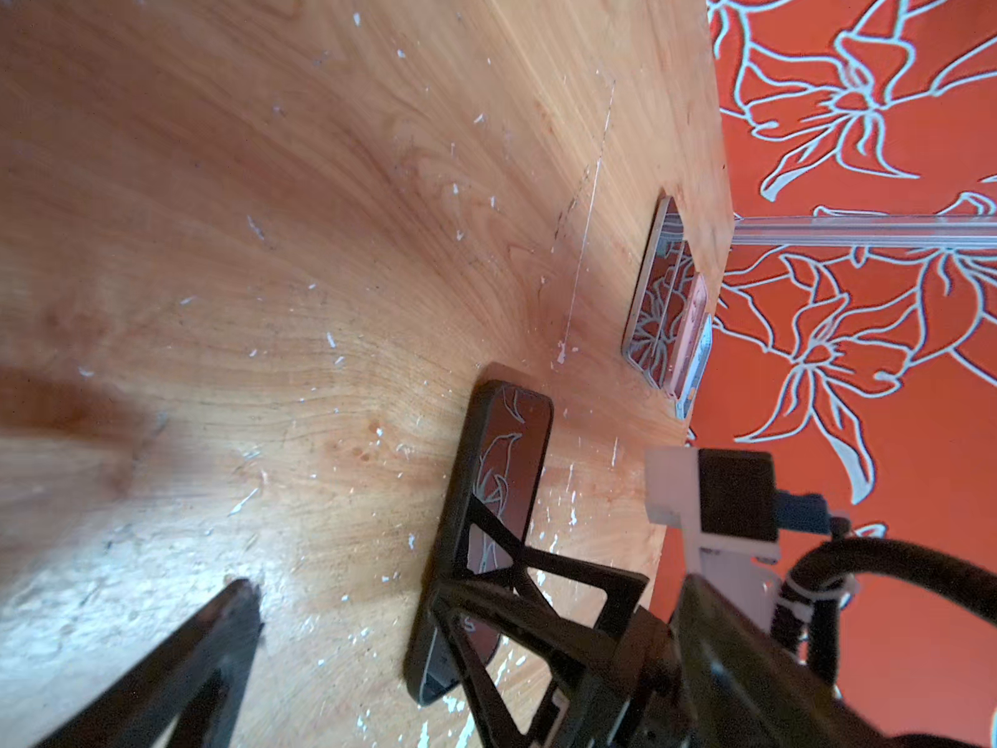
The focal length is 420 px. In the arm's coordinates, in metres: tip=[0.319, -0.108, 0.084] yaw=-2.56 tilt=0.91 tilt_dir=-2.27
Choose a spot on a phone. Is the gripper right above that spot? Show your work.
Phone: pixel (506, 466)
Spot straight below the gripper: (286, 491)
Offset right in the picture ≈ 0.118 m
Offset up in the picture ≈ -0.034 m (measured in the arm's xy plane; from this camera angle, the point appears above the landing spot)
Picture right, in the arm's axes = (cos(yaw), sin(yaw)) = (cos(-2.56), sin(-2.56)) = (-0.836, -0.549)
Picture up, in the arm's axes = (-sin(yaw), cos(yaw)) = (0.549, -0.836)
Move = offset right * picture right + offset up * picture up = 0.118 * (-0.836, -0.549) + (-0.034) * (0.549, -0.836) = (-0.117, -0.036) m
Target = tip + move = (0.319, -0.108) + (-0.117, -0.036) = (0.202, -0.144) m
Distance to move = sqrt((-0.117)^2 + (-0.036)^2) = 0.122 m
Lined up (within 0.02 m)? 0.122 >= 0.02, so no
